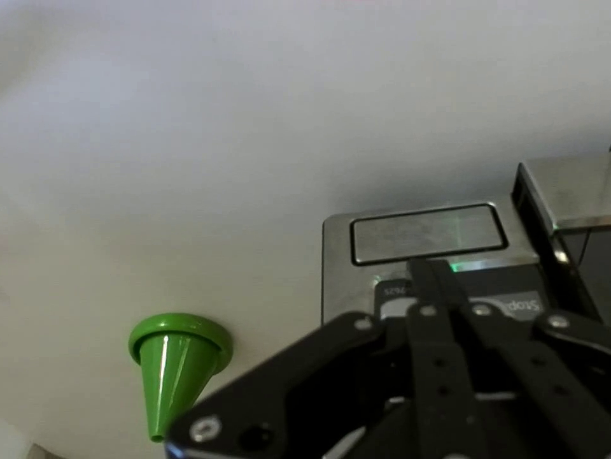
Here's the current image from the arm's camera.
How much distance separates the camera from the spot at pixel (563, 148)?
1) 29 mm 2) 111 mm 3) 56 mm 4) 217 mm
4
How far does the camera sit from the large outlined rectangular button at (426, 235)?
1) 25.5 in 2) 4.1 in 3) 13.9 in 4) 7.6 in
4
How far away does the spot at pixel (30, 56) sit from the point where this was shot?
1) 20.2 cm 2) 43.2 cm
1
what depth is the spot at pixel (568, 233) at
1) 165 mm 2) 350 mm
1
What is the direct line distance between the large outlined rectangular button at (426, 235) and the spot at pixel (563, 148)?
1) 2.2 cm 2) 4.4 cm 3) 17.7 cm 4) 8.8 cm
4
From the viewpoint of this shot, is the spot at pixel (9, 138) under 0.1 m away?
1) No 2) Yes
1
